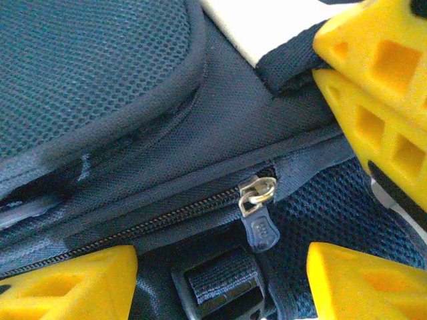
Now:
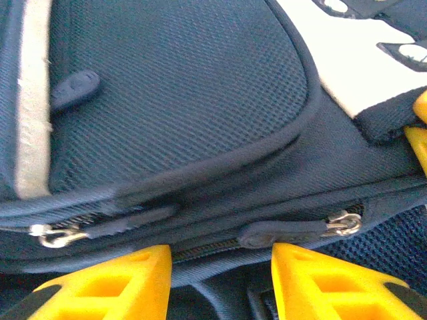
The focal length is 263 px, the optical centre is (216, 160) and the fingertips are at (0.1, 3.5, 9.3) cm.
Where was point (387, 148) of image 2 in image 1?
[294, 97]
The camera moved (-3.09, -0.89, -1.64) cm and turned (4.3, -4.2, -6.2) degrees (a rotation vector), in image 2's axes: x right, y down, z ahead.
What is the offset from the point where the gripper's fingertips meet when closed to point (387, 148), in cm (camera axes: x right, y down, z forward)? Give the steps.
Same point in image 1: (294, 97)
Lens distortion: small
With the camera's turn undone = (294, 97) rotated by (-4.3, 4.2, 6.2) degrees = (320, 126)
Shift in x = 320 - 387 = -67 px
Pixels from centre = 320 - 216 = 104 px
Depth = (focal length · move right - pixels from centre · move ahead) / shift = (263 · (-3.09) - 104 · (-1.64)) / (-67) = (-812.67 - (-170.56)) / (-67) = -642.11 / (-67) = 9.6 cm
Right of the camera = (x - centre x) · depth / focal length = (387 - 216) · 9.6 / 263 = 6.2 cm
Down from the camera = (y - centre y) · depth / focal length = (148 - 160) · 9.6 / 263 = -0.4 cm
From the fingertips = (right, down, depth) - fingertips = (6.2, -0.4, 9.6) - (0.1, 3.5, 9.3) = (6.1, -3.9, 0.3) cm
Would closing now pinch that exact spot? no
